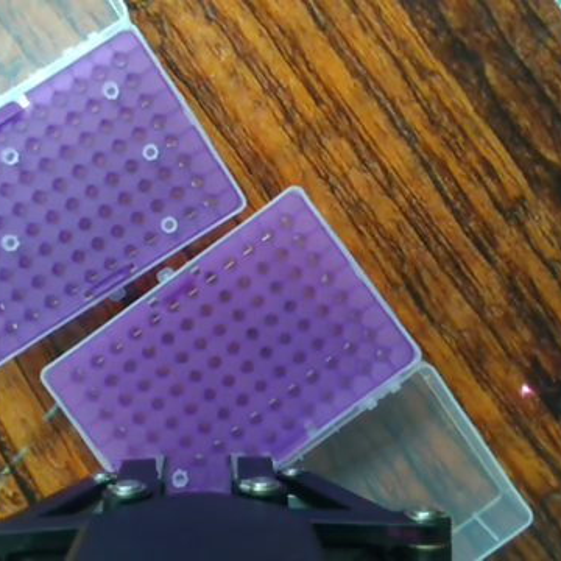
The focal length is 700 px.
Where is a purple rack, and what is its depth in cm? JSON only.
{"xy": [261, 348], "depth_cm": 26.8}
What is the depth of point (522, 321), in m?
0.31
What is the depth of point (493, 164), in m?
0.31
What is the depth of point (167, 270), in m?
0.27
